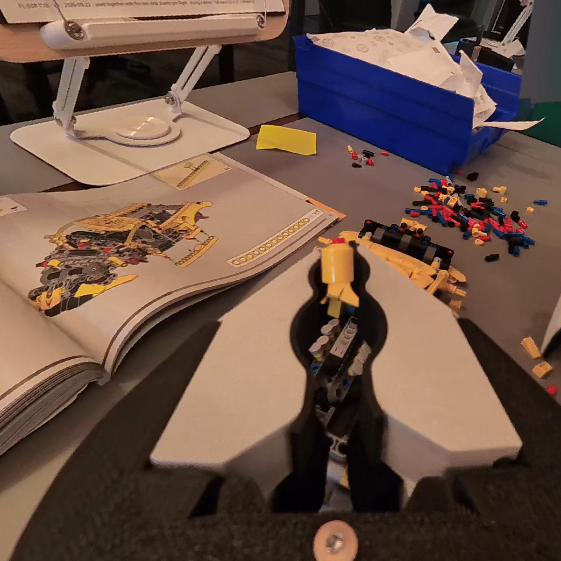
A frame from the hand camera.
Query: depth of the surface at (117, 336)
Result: 0.241 m
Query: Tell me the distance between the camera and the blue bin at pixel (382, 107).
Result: 0.489 m
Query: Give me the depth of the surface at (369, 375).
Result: 0.077 m
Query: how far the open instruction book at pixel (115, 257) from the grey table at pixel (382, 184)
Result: 0.306 m
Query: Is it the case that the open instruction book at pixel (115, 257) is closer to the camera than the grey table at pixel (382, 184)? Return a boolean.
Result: True
